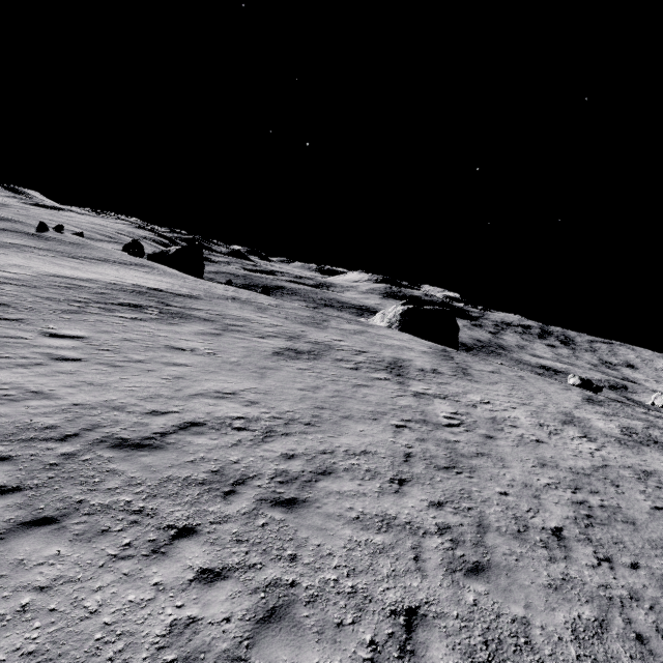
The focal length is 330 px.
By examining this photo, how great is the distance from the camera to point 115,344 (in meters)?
15.0

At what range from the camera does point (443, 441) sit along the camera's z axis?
13094mm

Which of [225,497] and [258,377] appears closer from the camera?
[225,497]

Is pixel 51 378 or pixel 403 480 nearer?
pixel 403 480

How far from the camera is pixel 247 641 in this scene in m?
4.46

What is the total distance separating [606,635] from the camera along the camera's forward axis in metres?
5.97

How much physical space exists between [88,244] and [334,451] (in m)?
62.6

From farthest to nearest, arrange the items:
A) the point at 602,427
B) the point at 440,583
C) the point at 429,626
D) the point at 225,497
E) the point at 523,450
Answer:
the point at 602,427 → the point at 523,450 → the point at 225,497 → the point at 440,583 → the point at 429,626

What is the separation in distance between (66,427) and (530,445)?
56.7 ft

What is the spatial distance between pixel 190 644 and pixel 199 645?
0.39ft

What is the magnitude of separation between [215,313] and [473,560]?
25447 mm

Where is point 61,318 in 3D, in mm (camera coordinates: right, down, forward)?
(-13585, -652, 16688)

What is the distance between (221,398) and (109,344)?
6.76 meters

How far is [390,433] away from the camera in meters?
12.6

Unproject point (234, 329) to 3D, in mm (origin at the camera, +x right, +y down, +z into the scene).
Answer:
(-6967, -112, 23844)

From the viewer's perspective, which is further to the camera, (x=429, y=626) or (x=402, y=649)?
(x=429, y=626)

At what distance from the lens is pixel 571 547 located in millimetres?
8305

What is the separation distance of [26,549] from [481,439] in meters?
14.5

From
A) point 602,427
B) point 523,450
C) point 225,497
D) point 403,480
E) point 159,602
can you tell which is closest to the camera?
point 159,602

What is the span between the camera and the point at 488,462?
12.2m

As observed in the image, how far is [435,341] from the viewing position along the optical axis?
49938mm

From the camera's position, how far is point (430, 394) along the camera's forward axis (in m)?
19.9

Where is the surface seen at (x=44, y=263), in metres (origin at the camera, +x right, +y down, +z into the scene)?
(-26.37, -6.22, 30.41)
